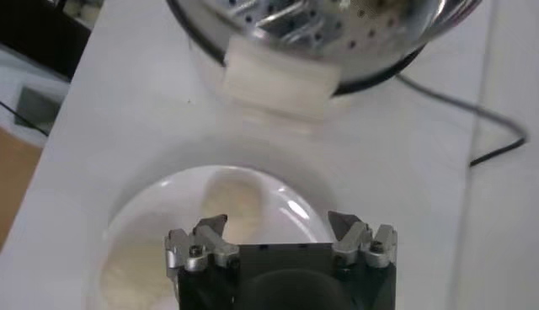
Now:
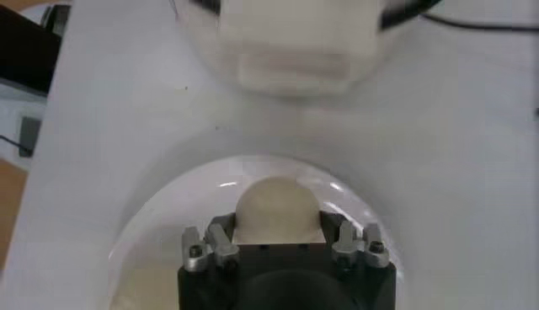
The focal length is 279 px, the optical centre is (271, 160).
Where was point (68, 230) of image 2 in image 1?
[69, 206]
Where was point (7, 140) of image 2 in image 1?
[4, 106]
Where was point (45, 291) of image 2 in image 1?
[42, 254]
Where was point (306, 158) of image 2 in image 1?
[279, 176]
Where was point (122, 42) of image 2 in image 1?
[139, 52]
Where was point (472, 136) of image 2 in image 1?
[416, 178]
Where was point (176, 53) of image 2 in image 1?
[184, 70]
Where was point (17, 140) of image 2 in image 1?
[14, 108]
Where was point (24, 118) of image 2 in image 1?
[24, 88]
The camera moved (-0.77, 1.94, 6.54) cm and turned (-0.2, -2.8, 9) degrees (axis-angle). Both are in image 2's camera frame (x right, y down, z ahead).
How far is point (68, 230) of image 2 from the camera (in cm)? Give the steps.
Match in image 1: (69, 206)
Lens distortion: small
Without the rotation = (69, 206) rotated by (0.2, 2.8, -9) degrees = (98, 232)
Shift in x = 98 − 68 = 30 px
Pixels from centre = 98 − 271 = -173 px
Depth = (focal length × move right − pixels from centre × move ahead) / shift = (279 × (-0.77) − (-173) × 6.54) / 30 = (-214.83 − (-1131.42)) / 30 = 916.59 / 30 = 30.6 cm
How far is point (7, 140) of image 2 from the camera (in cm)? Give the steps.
Match in image 1: (4, 106)
Lens distortion: small
Without the rotation = (4, 106) rotated by (0.2, 2.8, -9) degrees = (24, 147)
Shift in x = 24 − 7 = 17 px
Pixels from centre = 24 − 271 = -247 px
Depth = (focal length × move right − pixels from centre × move ahead) / shift = (279 × (-0.77) − (-247) × 6.54) / 17 = (-214.83 − (-1615.38)) / 17 = 1400.55 / 17 = 82.4 cm
